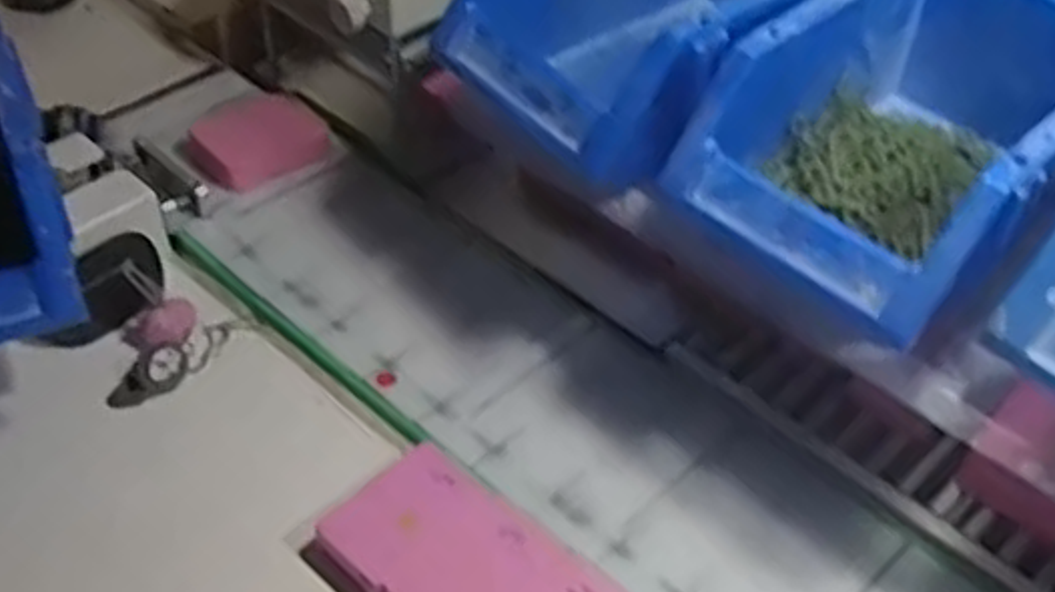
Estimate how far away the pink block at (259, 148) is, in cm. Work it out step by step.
Endpoints: (194, 167), (319, 116)
Actual size ≈ 7.5 cm
Size in the image = √((319 - 194)² + (167 - 116)²) = 135 px
Focal length ≈ 1160 px
Distance from the camera = focal length × actual size / size in the image = 1160 × 7.5 / 135 = 64.4 cm
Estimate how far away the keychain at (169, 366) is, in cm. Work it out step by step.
Endpoints: (106, 404), (231, 326)
Actual size ≈ 7.3 cm
Size in the image = √((231 - 106)² + (404 - 326)²) = 147 px
Distance from the camera = focal length × actual size / size in the image = 1160 × 7.3 / 147 = 57.6 cm
